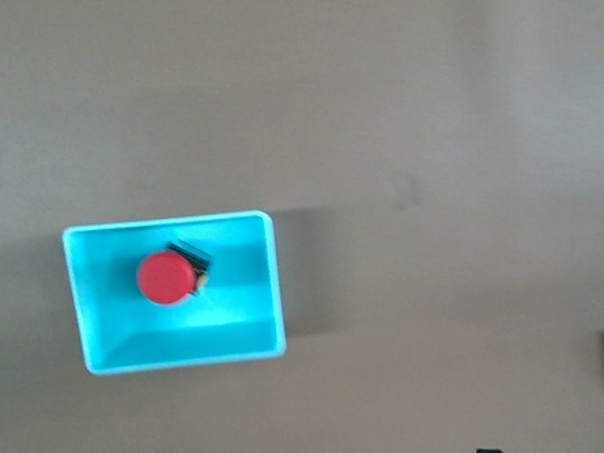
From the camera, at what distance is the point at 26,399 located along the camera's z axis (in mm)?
476

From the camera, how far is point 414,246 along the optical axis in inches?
18.00

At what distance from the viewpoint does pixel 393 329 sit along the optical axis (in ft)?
1.52

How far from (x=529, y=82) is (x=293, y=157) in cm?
21.2

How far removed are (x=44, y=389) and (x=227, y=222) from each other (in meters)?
0.22

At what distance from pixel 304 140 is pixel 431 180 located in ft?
0.38

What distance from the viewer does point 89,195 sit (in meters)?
0.46

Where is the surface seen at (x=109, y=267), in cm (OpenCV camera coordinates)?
(-15.5, 3.4, 44.5)

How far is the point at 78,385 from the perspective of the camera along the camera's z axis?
474 mm

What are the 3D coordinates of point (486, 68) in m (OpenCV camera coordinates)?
(0.156, -0.133, 0.441)

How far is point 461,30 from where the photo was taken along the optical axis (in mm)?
439

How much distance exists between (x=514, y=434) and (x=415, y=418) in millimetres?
100

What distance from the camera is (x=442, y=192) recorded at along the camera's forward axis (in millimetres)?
452

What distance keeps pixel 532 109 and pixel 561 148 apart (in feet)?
0.14

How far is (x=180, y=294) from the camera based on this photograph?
36.2cm

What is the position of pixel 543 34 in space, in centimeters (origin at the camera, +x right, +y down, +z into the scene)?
(20.4, -16.2, 43.8)

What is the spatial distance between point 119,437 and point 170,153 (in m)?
0.26

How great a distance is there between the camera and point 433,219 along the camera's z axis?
0.45m
